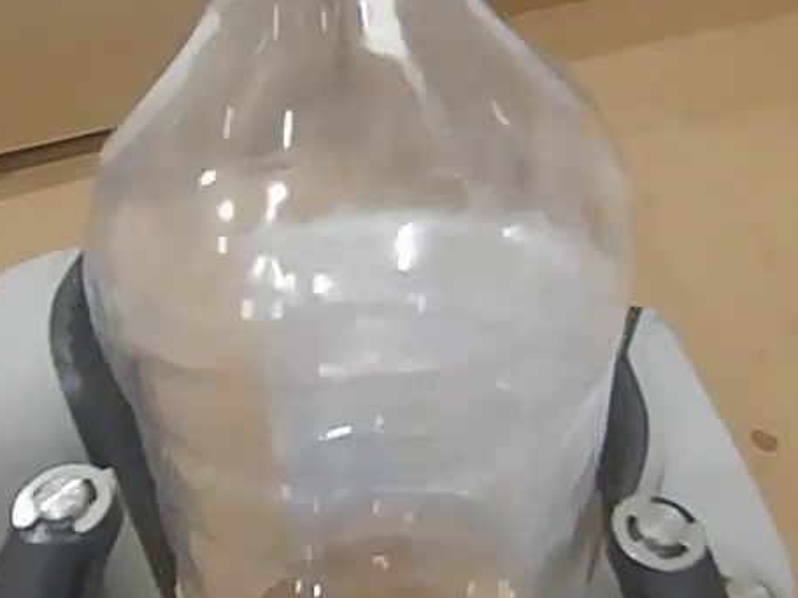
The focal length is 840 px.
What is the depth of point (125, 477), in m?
0.104
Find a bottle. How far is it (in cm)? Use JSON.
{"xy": [363, 223], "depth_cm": 9.0}
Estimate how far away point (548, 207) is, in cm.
9.4
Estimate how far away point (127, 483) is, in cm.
10.4
